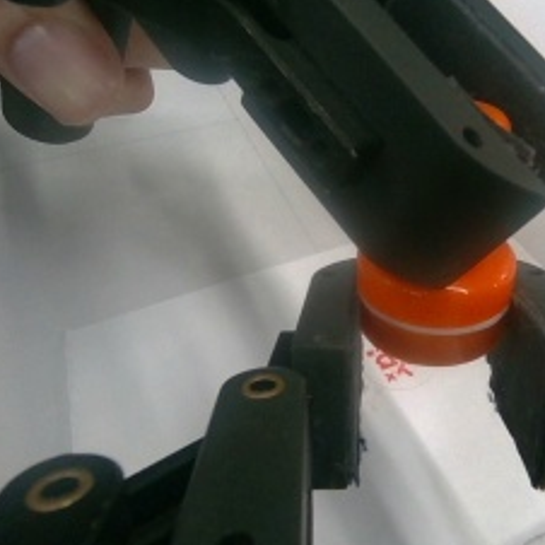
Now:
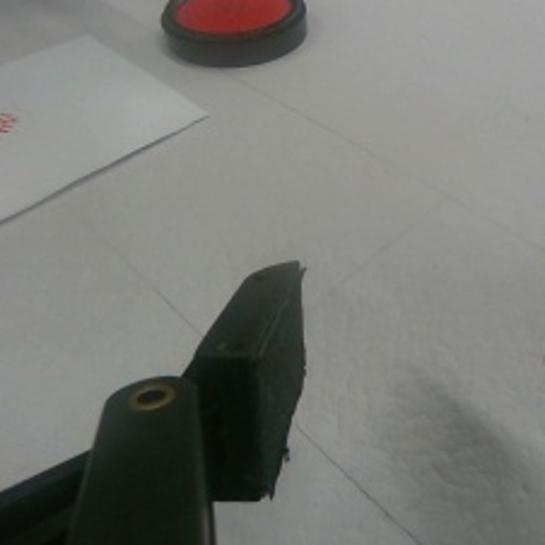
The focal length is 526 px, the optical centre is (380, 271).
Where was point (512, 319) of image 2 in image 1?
out of view
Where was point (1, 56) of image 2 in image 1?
hidden
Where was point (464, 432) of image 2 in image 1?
out of view
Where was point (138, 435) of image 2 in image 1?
on the gripper
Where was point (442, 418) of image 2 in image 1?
out of view
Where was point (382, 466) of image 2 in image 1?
out of view
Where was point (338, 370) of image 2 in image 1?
out of view
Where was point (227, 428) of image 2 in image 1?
on the gripper
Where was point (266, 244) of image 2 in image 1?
out of view
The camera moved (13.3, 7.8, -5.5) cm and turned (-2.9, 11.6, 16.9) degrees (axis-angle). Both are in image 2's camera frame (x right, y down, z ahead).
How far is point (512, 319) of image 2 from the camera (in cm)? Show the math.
In image 1: out of view, so can't triangulate
Depth ~ 14.9 cm
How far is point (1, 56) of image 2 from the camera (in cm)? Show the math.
In image 1: hidden, so can't triangulate
Depth ~ 24.7 cm
